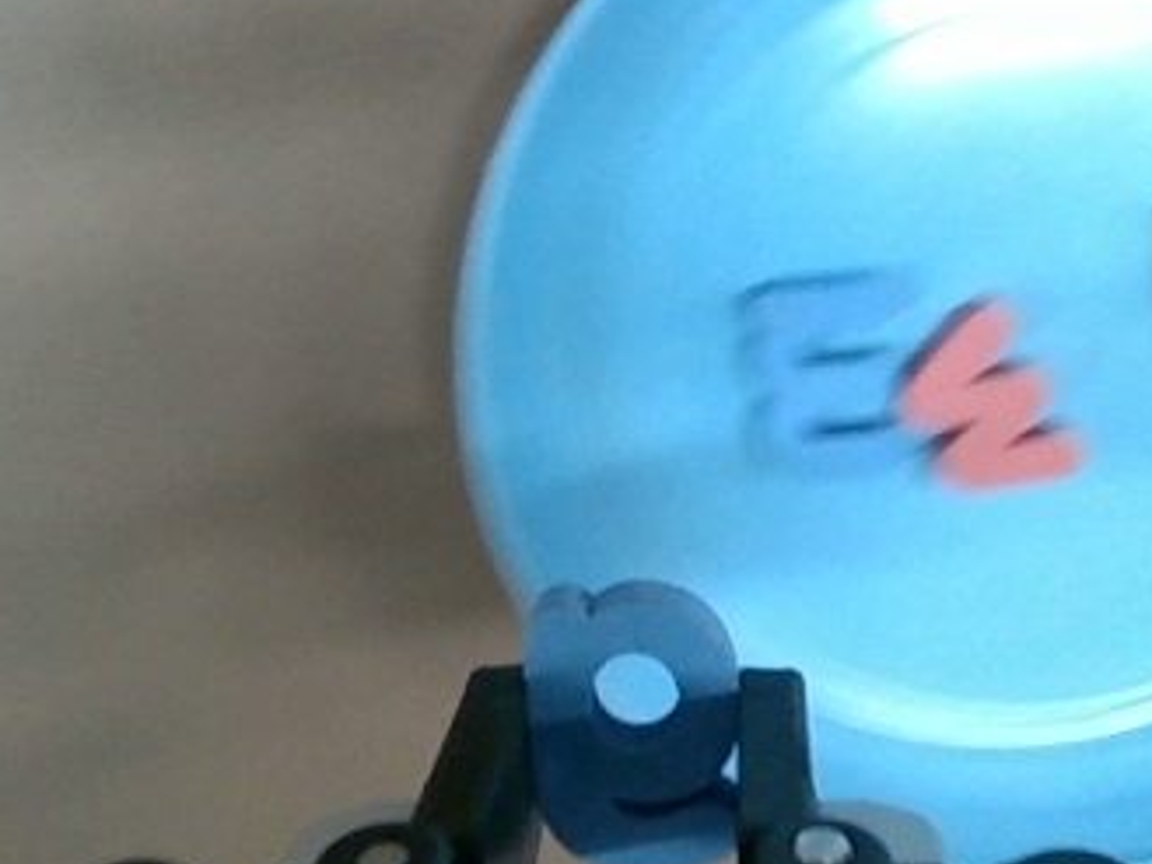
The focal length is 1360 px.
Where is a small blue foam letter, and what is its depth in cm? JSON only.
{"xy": [632, 722], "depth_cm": 14.8}
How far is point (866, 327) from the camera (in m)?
0.238
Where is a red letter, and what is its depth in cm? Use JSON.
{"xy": [999, 407], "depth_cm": 23.7}
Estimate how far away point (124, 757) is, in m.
0.261
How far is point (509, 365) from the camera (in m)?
0.224
